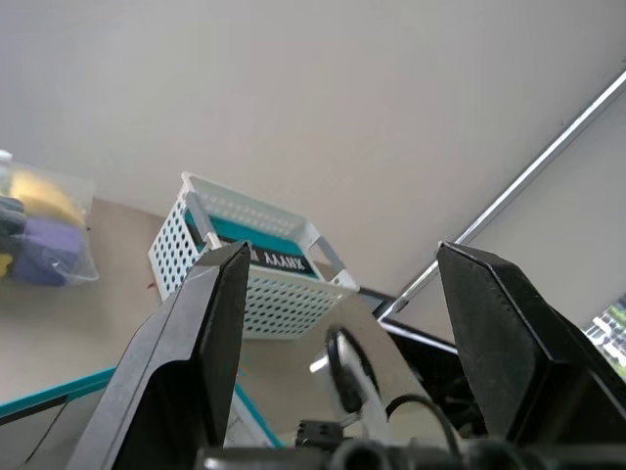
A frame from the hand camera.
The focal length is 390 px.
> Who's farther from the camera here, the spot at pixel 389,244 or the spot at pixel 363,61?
the spot at pixel 389,244
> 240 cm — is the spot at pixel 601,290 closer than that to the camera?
yes
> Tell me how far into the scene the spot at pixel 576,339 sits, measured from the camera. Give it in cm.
approximately 6.4 cm
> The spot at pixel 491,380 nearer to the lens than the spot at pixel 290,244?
yes
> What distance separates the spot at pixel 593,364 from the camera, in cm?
approximately 6.1 cm
